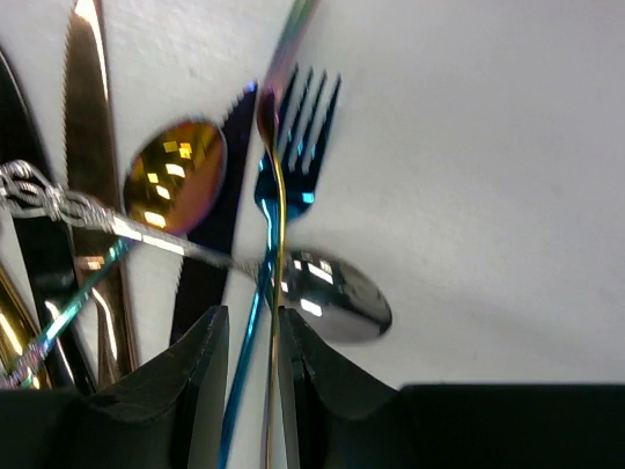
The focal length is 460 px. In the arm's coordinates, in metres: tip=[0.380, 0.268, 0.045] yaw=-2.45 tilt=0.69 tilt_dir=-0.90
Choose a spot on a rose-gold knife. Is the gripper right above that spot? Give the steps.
Rose-gold knife: at (90, 104)
Going straight down, the gripper lands at: (250, 287)
Error right in the picture ≈ -0.060 m
Error up in the picture ≈ 0.073 m
Picture right, in the arm's axes = (cos(yaw), sin(yaw)) = (cos(-2.45), sin(-2.45)) = (-0.770, -0.638)
Picture up, in the arm's axes = (-sin(yaw), cos(yaw)) = (0.638, -0.770)
Move = error right * picture right + error up * picture up = -0.060 * (-0.770, -0.638) + 0.073 * (0.638, -0.770) = (0.093, -0.018) m
New position = tip + move = (0.380, 0.268) + (0.093, -0.018) = (0.473, 0.250) m
Distance to move = sqrt(0.093^2 + (-0.018)^2) = 0.095 m
Lined up (within 0.02 m)? 0.095 >= 0.02, so no
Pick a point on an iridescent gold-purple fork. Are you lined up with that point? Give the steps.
Iridescent gold-purple fork: at (281, 222)
Going straight down, the gripper lands at: (250, 287)
Error right in the picture ≈ 0.012 m
Error up in the picture ≈ 0.027 m
Picture right, in the arm's axes = (cos(yaw), sin(yaw)) = (cos(-2.45), sin(-2.45)) = (-0.770, -0.638)
Picture up, in the arm's axes = (-sin(yaw), cos(yaw)) = (0.638, -0.770)
Move = error right * picture right + error up * picture up = 0.012 * (-0.770, -0.638) + 0.027 * (0.638, -0.770) = (0.008, -0.028) m
New position = tip + move = (0.380, 0.268) + (0.008, -0.028) = (0.388, 0.240) m
Distance to move = sqrt(0.008^2 + (-0.028)^2) = 0.029 m
Lined up (within 0.02 m)? 0.029 >= 0.02, so no
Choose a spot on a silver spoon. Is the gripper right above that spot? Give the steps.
Silver spoon: at (330, 295)
Going straight down, the gripper lands at: (250, 287)
Error right in the picture ≈ 0.031 m
Error up in the picture ≈ -0.002 m
Picture right, in the arm's axes = (cos(yaw), sin(yaw)) = (cos(-2.45), sin(-2.45)) = (-0.770, -0.638)
Picture up, in the arm's axes = (-sin(yaw), cos(yaw)) = (0.638, -0.770)
Move = error right * picture right + error up * picture up = 0.031 * (-0.770, -0.638) + (-0.002) * (0.638, -0.770) = (-0.025, -0.018) m
New position = tip + move = (0.380, 0.268) + (-0.025, -0.018) = (0.355, 0.250) m
Distance to move = sqrt((-0.025)^2 + (-0.018)^2) = 0.031 m
Lined up (within 0.02 m)? 0.031 >= 0.02, so no
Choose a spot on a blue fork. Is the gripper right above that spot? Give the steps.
Blue fork: at (292, 127)
Going straight down, the gripper lands at: (250, 287)
Error right in the picture ≈ 0.016 m
Error up in the picture ≈ 0.063 m
Picture right, in the arm's axes = (cos(yaw), sin(yaw)) = (cos(-2.45), sin(-2.45)) = (-0.770, -0.638)
Picture up, in the arm's axes = (-sin(yaw), cos(yaw)) = (0.638, -0.770)
Move = error right * picture right + error up * picture up = 0.016 * (-0.770, -0.638) + 0.063 * (0.638, -0.770) = (0.028, -0.059) m
New position = tip + move = (0.380, 0.268) + (0.028, -0.059) = (0.408, 0.209) m
Distance to move = sqrt(0.028^2 + (-0.059)^2) = 0.065 m
Lined up (within 0.02 m)? 0.065 >= 0.02, so no
